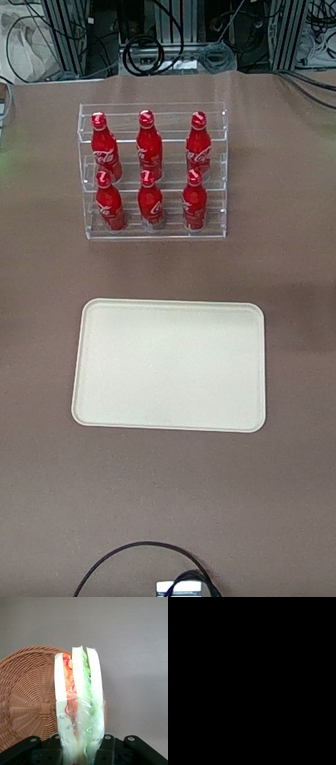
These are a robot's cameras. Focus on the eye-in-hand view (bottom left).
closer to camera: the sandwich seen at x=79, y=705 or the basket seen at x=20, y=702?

The sandwich.

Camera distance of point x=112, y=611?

32.8 centimeters.

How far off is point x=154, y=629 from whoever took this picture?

30.9 centimeters.

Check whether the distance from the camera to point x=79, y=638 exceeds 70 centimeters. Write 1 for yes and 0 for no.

0

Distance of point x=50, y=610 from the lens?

36.0 centimeters.

